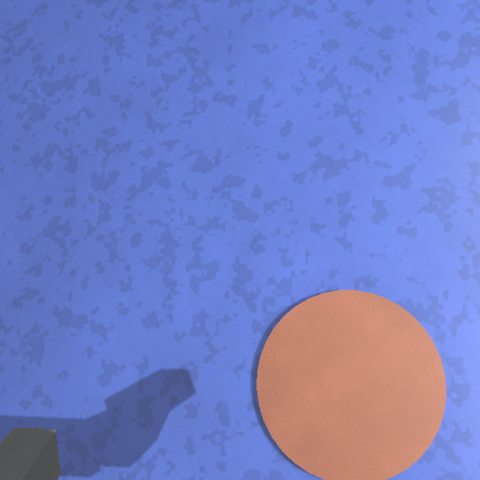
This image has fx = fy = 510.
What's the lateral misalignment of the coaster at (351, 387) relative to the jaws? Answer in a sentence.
It comes to 2.7 cm to the right.

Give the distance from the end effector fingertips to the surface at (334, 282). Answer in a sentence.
Distance is 15.7 cm.

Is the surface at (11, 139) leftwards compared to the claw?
Yes

